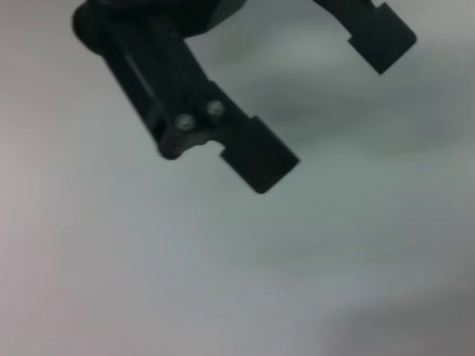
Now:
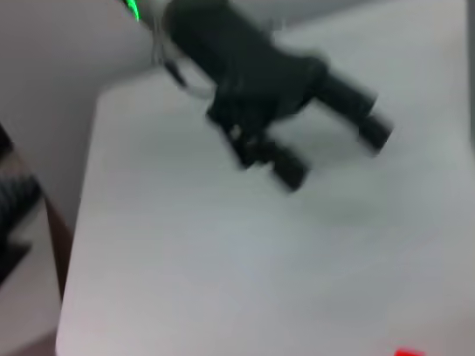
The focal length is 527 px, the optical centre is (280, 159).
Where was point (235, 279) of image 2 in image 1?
[135, 244]
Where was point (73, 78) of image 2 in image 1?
out of view
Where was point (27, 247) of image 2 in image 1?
out of view
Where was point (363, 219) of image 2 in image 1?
[344, 155]
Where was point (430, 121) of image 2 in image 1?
out of view
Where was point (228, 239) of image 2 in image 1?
[124, 167]
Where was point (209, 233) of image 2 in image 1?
[93, 152]
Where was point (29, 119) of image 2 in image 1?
out of view
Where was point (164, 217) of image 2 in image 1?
[15, 113]
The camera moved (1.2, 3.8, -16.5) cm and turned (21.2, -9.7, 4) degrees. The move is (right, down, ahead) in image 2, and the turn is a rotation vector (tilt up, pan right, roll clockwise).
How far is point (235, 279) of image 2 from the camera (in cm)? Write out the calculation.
Same point in image 1: (135, 244)
Lens distortion: small
Corrected for the turn = (135, 244) rotated by (-21.2, 9.7, -4) degrees = (229, 469)
Shift in y = 469 - 279 = 190 px
Pixels from centre = 469 - 159 = 310 px
Depth = (focal length · move down - pixels from centre · move ahead) / shift = (527 · 3.8 - 310 · (-16.5)) / 190 = (2002.6 - (-5115)) / 190 = 7117.6 / 190 = 37.5 cm
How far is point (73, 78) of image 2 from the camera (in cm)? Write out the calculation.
Same point in image 1: out of view, so can't triangulate
Estimated depth ≈ 69.7 cm
